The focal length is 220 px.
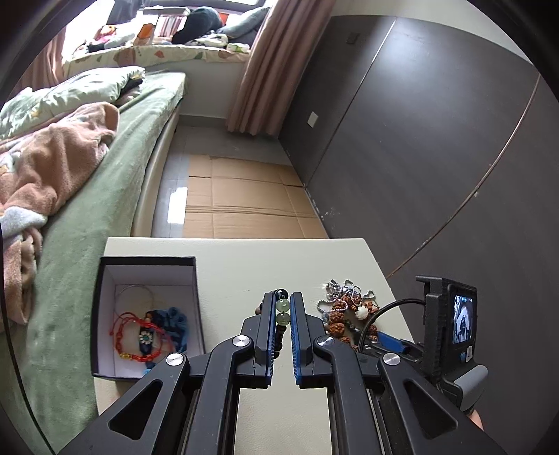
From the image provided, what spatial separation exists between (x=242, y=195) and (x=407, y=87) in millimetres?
919

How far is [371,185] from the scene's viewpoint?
0.802m

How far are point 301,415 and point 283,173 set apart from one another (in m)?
1.299

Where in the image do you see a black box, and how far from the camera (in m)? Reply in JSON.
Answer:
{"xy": [147, 315], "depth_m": 0.174}

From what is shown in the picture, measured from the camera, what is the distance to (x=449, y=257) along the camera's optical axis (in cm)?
50.2

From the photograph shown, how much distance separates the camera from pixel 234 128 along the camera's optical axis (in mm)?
1378

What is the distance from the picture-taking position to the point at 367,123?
2.571 ft

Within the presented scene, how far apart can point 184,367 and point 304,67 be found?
1722mm

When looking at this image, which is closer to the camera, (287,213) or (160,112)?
(160,112)

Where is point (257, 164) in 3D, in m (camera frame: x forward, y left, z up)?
(1.297, 0.153, 0.503)

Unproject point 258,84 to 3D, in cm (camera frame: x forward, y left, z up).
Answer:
(112.9, 15.2, 104.9)

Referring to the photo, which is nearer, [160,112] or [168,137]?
[160,112]

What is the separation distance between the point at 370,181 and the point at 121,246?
85.8 cm

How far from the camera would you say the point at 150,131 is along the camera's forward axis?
0.467 meters

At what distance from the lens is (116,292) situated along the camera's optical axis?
0.188m

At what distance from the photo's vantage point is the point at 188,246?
268 millimetres

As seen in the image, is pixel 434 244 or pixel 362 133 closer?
pixel 434 244

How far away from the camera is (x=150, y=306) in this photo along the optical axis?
197 millimetres
